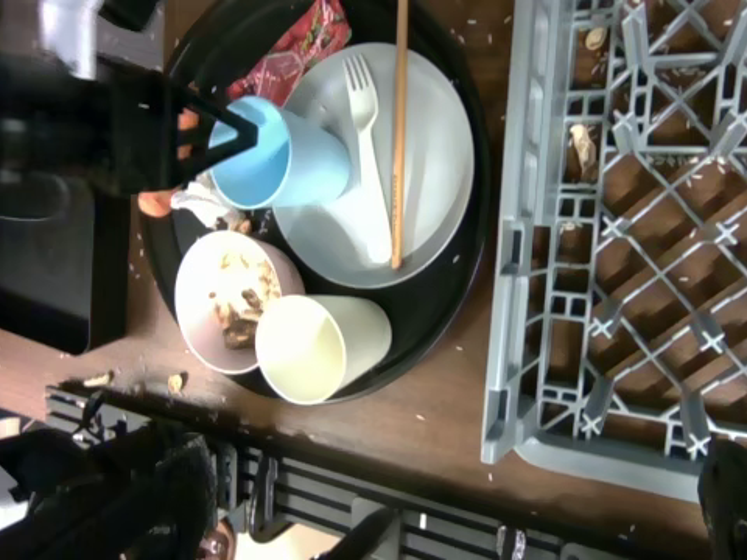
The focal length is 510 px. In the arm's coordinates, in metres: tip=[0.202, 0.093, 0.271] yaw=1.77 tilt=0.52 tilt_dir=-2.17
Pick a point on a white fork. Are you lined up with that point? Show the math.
White fork: at (363, 94)
Going straight down, the gripper lands at: (597, 305)
Gap right in the picture ~ -0.187 m
Gap up in the picture ~ 0.162 m
Picture right, in the arm's axes = (cos(yaw), sin(yaw)) = (cos(1.77), sin(1.77)) = (-0.198, 0.980)
Picture up, in the arm's axes = (-sin(yaw), cos(yaw)) = (-0.980, -0.198)
Move = gap right * picture right + gap up * picture up = -0.187 * (-0.198, 0.980) + 0.162 * (-0.980, -0.198) = (-0.122, -0.215) m
Target = tip + move = (0.202, 0.093) + (-0.122, -0.215) = (0.080, -0.122) m
Length of the move = sqrt((-0.122)**2 + (-0.215)**2) = 0.247 m
Lined up (within 0.02 m)? 0.247 >= 0.02, so no
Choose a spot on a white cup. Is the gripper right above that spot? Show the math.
White cup: at (324, 333)
Going straight down, the gripper lands at: (597, 305)
Gap right in the picture ~ -0.188 m
Gap up in the picture ~ -0.024 m
Picture right, in the arm's axes = (cos(yaw), sin(yaw)) = (cos(1.77), sin(1.77)) = (-0.198, 0.980)
Picture up, in the arm's axes = (-sin(yaw), cos(yaw)) = (-0.980, -0.198)
Move = gap right * picture right + gap up * picture up = -0.188 * (-0.198, 0.980) + (-0.024) * (-0.980, -0.198) = (0.061, -0.179) m
Target = tip + move = (0.202, 0.093) + (0.061, -0.179) = (0.263, -0.086) m
Length of the move = sqrt(0.061**2 + (-0.179)**2) = 0.189 m
Lined up (within 0.02 m)? 0.189 >= 0.02, so no
